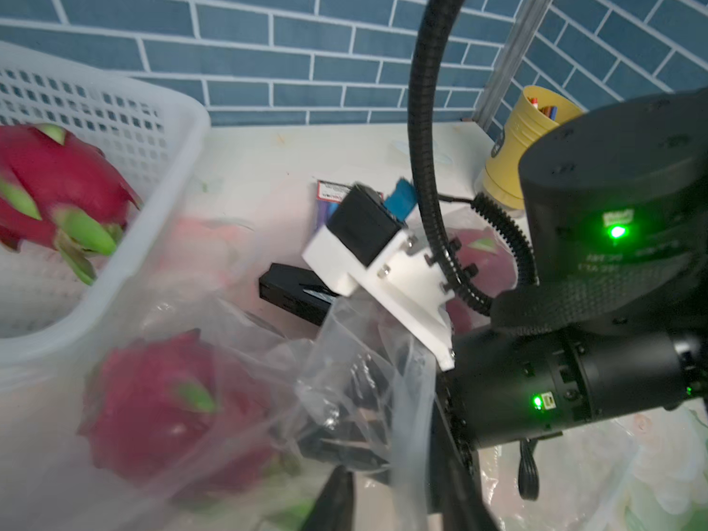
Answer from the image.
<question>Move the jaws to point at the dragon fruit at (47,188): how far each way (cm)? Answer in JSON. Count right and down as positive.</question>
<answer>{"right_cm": -26, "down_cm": -4}</answer>
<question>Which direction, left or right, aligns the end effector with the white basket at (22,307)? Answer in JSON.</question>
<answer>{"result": "left"}</answer>
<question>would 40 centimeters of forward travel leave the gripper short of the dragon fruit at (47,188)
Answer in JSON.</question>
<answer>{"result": false}</answer>
